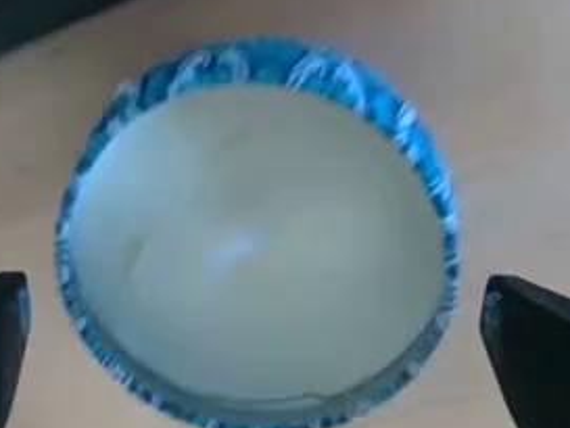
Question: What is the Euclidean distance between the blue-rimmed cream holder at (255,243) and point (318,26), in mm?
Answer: Around 43 mm.

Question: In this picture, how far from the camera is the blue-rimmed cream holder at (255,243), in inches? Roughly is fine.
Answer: 4 in, roughly.

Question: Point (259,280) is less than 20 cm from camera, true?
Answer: yes

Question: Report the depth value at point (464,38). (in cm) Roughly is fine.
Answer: 12 cm, roughly.

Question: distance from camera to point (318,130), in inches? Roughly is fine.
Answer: 4 in from the camera.

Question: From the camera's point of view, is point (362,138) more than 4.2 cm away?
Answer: yes

